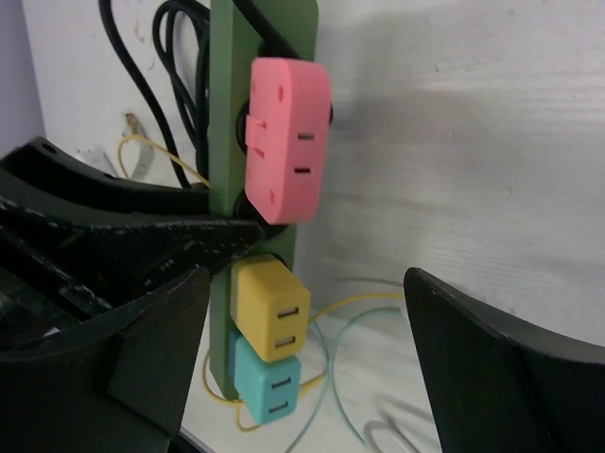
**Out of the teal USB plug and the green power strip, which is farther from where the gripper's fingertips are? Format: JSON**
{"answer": "green power strip"}

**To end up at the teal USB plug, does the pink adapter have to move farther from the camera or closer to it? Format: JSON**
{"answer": "farther"}

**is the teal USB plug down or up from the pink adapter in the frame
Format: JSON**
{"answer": "down"}

